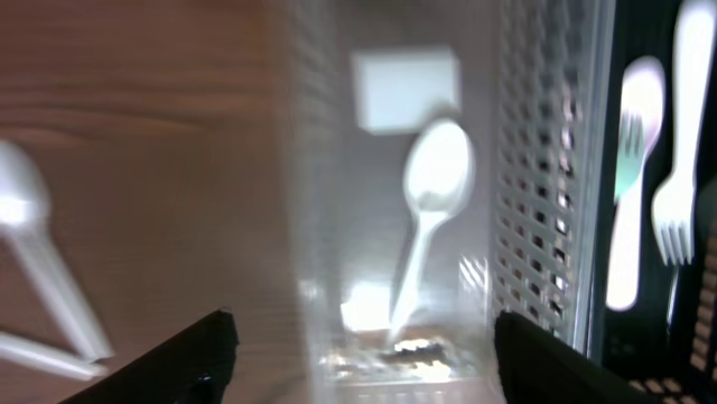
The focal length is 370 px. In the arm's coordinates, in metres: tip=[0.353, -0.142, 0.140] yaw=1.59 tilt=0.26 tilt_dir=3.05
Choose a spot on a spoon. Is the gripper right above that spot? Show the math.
Spoon: at (439, 172)
Where the gripper would land: (353, 207)
Error right in the image ≈ 0.056 m
Error up in the image ≈ 0.024 m
Image right, in the arm's axes = (cos(yaw), sin(yaw)) = (cos(1.59), sin(1.59)) = (-0.019, 1.000)
Image up, in the arm's axes = (-sin(yaw), cos(yaw)) = (-1.000, -0.019)
Move = error right × image right + error up × image up = 0.056 × (-0.019, 1.000) + 0.024 × (-1.000, -0.019) = (-0.025, 0.056) m
Goal = tip + move = (0.353, -0.142) + (-0.025, 0.056) = (0.328, -0.086) m
Distance to move = √((-0.025)² + 0.056²) = 0.061 m
Lined up (within 0.02 m)? 0.061 ≥ 0.02, so no
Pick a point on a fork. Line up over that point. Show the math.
Fork: at (673, 202)
Where the gripper would land: (353, 207)
Error right in the image ≈ 0.206 m
Error up in the image ≈ 0.008 m
Image right, in the arm's axes = (cos(yaw), sin(yaw)) = (cos(1.59), sin(1.59)) = (-0.019, 1.000)
Image up, in the arm's axes = (-sin(yaw), cos(yaw)) = (-1.000, -0.019)
Move = error right × image right + error up × image up = 0.206 × (-0.019, 1.000) + 0.008 × (-1.000, -0.019) = (-0.012, 0.206) m
Goal = tip + move = (0.353, -0.142) + (-0.012, 0.206) = (0.341, 0.064) m
Distance to move = √((-0.012)² + 0.206²) = 0.206 m
Lined up before moving (within 0.02 m)? 0.206 ≥ 0.02, so no
